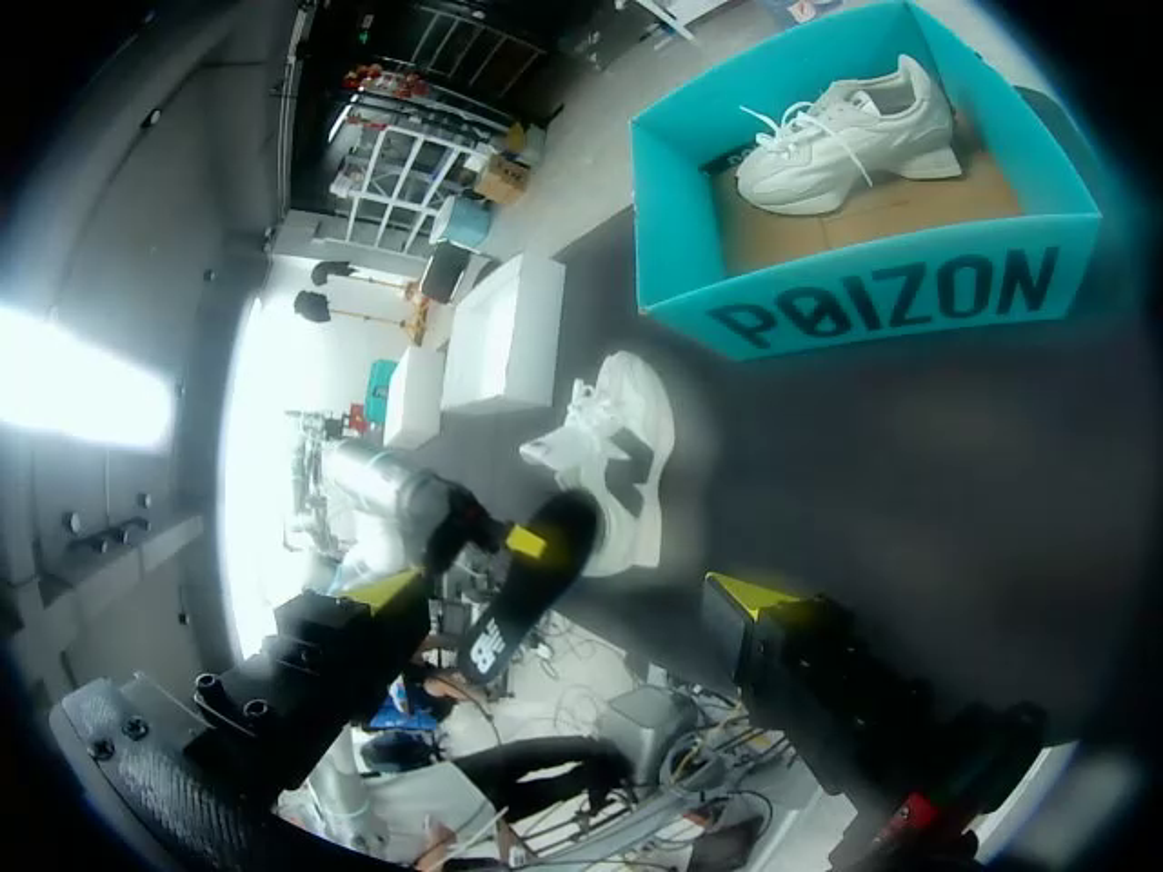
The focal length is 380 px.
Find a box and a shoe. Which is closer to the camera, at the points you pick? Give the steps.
Box: at (502, 180), depth ≈ 268.4 cm
Shoe: at (611, 445), depth ≈ 44.6 cm
Comparison: 44.6 < 268.4
Answer: shoe
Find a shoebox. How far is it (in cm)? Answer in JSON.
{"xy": [865, 267], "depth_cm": 17.2}
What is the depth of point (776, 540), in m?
0.339
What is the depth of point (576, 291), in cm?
67.5
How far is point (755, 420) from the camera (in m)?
0.377
